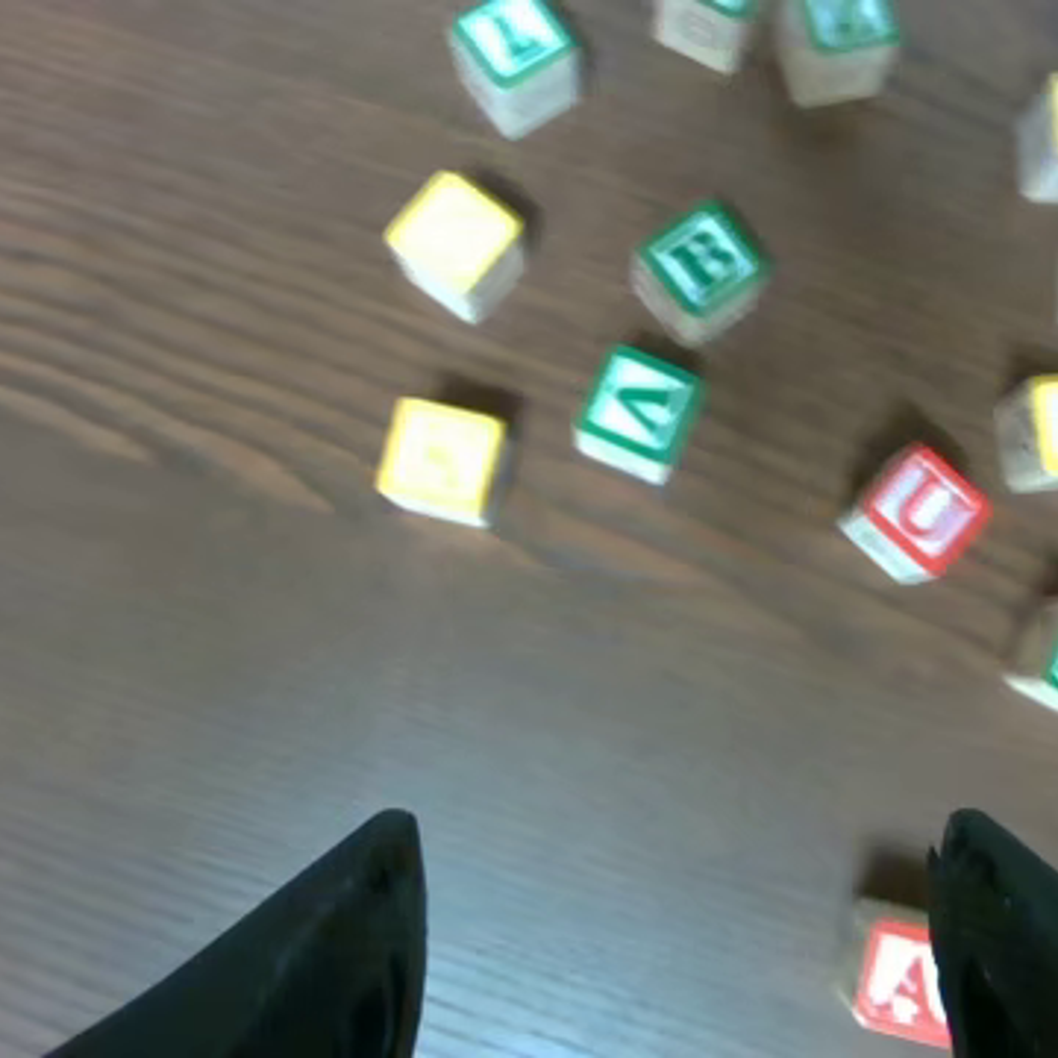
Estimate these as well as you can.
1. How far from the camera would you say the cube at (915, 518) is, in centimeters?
The estimated depth of the cube at (915, 518) from the camera is 29.1 cm.
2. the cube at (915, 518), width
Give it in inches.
The real width of the cube at (915, 518) is roughly 1.4 in.
